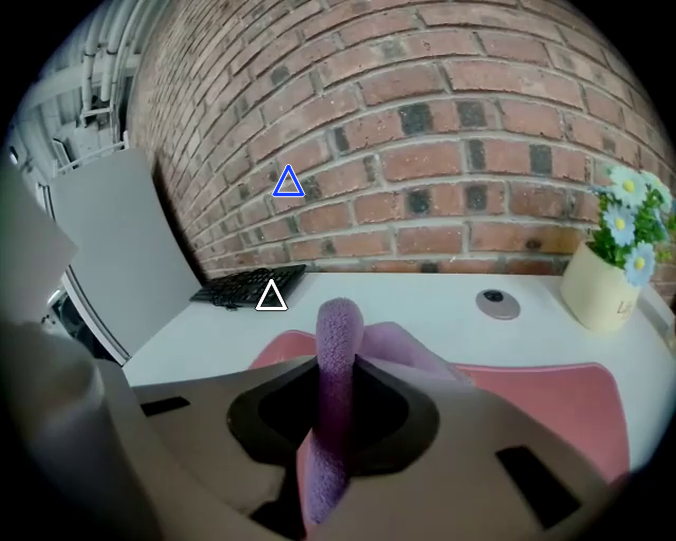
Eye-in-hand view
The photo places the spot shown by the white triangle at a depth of 27cm.
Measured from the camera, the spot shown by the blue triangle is 27cm away.
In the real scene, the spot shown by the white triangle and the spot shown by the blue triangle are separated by 22cm, point to point.
